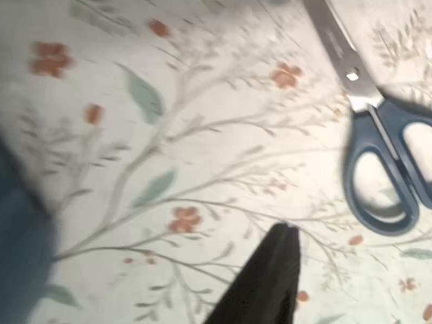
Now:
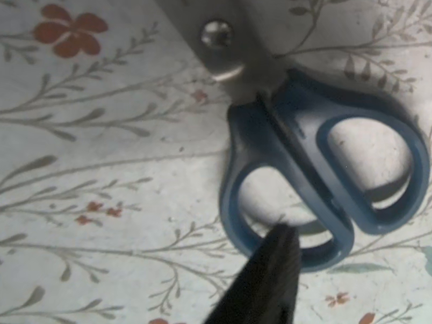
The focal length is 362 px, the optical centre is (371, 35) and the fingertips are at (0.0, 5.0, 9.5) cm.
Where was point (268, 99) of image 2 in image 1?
[373, 110]
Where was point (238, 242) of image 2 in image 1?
[350, 217]
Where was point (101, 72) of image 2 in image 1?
[294, 96]
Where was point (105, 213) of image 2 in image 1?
[278, 187]
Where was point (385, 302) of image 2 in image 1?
out of view
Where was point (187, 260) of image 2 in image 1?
[315, 231]
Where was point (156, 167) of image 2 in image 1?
[309, 156]
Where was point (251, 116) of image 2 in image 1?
[364, 121]
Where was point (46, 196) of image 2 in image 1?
[252, 172]
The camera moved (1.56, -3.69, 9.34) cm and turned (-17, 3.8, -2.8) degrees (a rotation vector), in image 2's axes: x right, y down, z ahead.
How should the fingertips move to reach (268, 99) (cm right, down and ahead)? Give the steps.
Same point in image 1: (373, 110)
Lens distortion: small
With the camera's turn undone = (373, 110) rotated by (17, -3.8, 2.8) degrees = (348, 1)
Disparity in y = 1 - 99 = -98 px
Pixels from centre = 1 - 35 = -34 px
Depth = (focal length · move down - pixels from centre · move ahead) / disparity = (362 · (-3.69) - (-34) · 9.34) / (-98) = (-1335.78 - (-317.56)) / (-98) = -1018.22 / (-98) = 10.4 cm
Right of the camera ≈ -2.9 cm
Down from the camera ≈ 1.7 cm
From the fingertips = (right, down, depth) - fingertips = (-2.9, 1.7, 10.4) - (0.0, 5.0, 9.5) = (-2.9, -3.3, 0.9) cm
Is that point where the fingertips would close? no
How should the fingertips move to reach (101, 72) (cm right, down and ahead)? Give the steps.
Same point in image 1: (294, 96)
Lens distortion: small
With the camera's turn undone = (294, 96) rotated by (17, -3.8, 2.8) degrees = (268, -17)
Disparity in x = 268 - 101 = 167 px
Pixels from centre = 268 - 371 = -103 px
Depth = (focal length · move right - pixels from centre · move ahead) / disparity = (362 · 1.56 - (-103) · 9.34) / 167 = (564.72 - (-962.02)) / 167 = 1526.74 / 167 = 9.1 cm
Right of the camera = (x - centre x) · depth / focal length = (101 - 371) · 9.1 / 362 = -6.8 cm
Down from the camera = (y - centre y) · depth / focal length = (72 - 35) · 9.1 / 362 = 0.9 cm
From the fingertips = (right, down, depth) - fingertips = (-6.8, 0.9, 9.1) - (0.0, 5.0, 9.5) = (-6.8, -4.1, -0.4) cm
Is that point where the fingertips would close? no
